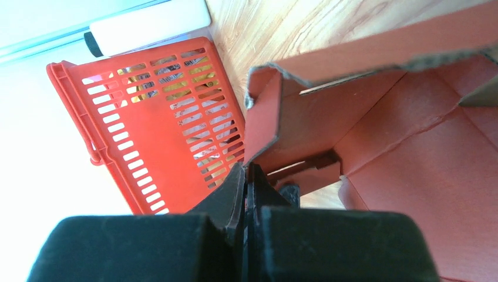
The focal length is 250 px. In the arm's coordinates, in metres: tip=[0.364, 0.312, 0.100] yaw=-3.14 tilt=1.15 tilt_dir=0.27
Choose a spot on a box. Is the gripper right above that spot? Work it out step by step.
Box: at (372, 111)
Going straight down, the gripper lands at: (284, 148)
Gap right in the image ≈ 0.007 m
Gap up in the image ≈ 0.017 m
Image right, in the arm's axes = (cos(yaw), sin(yaw)) = (cos(-3.14), sin(-3.14)) = (-1.000, -0.002)
Image up, in the arm's axes = (-sin(yaw), cos(yaw)) = (0.002, -1.000)
Move = gap right · image right + gap up · image up = 0.007 · (-1.000, -0.002) + 0.017 · (0.002, -1.000) = (-0.007, -0.017) m
Goal = tip + move = (0.364, 0.312) + (-0.007, -0.017) = (0.357, 0.295) m
Length of the move = √((-0.007)² + (-0.017)²) = 0.018 m
Lined up (within 0.02 m)? 0.018 < 0.02, so yes
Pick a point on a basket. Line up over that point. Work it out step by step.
Basket: at (149, 100)
Going straight down, the gripper lands at: (284, 148)
Gap right in the image ≈ -0.226 m
Gap up in the image ≈ -0.185 m, ignoring height (the point only appears above the landing spot because of the viewpoint)
Image right, in the arm's axes = (cos(yaw), sin(yaw)) = (cos(-3.14), sin(-3.14)) = (-1.000, -0.002)
Image up, in the arm's axes = (-sin(yaw), cos(yaw)) = (0.002, -1.000)
Move = gap right · image right + gap up · image up = -0.226 · (-1.000, -0.002) + (-0.185) · (0.002, -1.000) = (0.226, 0.185) m
Goal = tip + move = (0.364, 0.312) + (0.226, 0.185) = (0.590, 0.497) m
Length of the move = √(0.226² + 0.185²) = 0.292 m
Lined up already (within 0.02 m)? 0.292 ≥ 0.02, so no
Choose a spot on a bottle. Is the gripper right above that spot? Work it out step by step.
Bottle: at (171, 22)
Going straight down, the gripper lands at: (284, 148)
Gap right in the image ≈ -0.280 m
Gap up in the image ≈ -0.107 m, ignoring height (the point only appears above the landing spot because of the viewpoint)
Image right, in the arm's axes = (cos(yaw), sin(yaw)) = (cos(-3.14), sin(-3.14)) = (-1.000, -0.002)
Image up, in the arm's axes = (-sin(yaw), cos(yaw)) = (0.002, -1.000)
Move = gap right · image right + gap up · image up = -0.280 · (-1.000, -0.002) + (-0.107) · (0.002, -1.000) = (0.280, 0.108) m
Goal = tip + move = (0.364, 0.312) + (0.280, 0.108) = (0.644, 0.420) m
Length of the move = √(0.280² + 0.108²) = 0.300 m
Lined up (within 0.02 m)? 0.300 ≥ 0.02, so no
